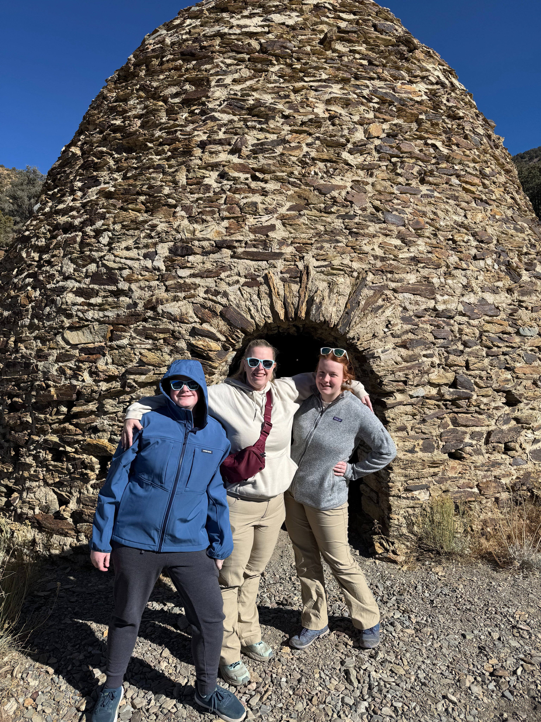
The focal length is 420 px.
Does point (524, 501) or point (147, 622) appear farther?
point (524, 501)

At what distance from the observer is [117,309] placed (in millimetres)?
3713

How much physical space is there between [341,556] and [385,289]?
2336mm

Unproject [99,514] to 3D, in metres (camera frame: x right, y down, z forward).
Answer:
(-0.80, 0.72, 1.95)

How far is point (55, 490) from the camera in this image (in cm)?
373

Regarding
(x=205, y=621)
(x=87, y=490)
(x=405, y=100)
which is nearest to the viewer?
(x=205, y=621)

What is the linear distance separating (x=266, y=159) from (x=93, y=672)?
4149mm

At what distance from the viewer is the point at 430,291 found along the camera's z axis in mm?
3965

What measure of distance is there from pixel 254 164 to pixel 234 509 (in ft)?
10.1

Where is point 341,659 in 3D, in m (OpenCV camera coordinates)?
(0.45, 1.90, 2.65)

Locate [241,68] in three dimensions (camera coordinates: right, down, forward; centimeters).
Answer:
(-29, -291, 412)

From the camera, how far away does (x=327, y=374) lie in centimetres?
255

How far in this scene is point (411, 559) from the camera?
375 cm

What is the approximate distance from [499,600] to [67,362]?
412 cm

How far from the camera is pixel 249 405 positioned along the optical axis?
2371 mm

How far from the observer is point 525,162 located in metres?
21.9

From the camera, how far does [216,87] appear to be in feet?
13.4

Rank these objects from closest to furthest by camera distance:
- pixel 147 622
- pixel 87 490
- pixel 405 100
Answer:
pixel 147 622, pixel 87 490, pixel 405 100

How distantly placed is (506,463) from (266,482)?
2999 millimetres

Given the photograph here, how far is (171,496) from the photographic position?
1999mm

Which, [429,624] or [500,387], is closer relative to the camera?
[429,624]

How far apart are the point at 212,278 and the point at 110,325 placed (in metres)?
1.02

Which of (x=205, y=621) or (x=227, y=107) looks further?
(x=227, y=107)
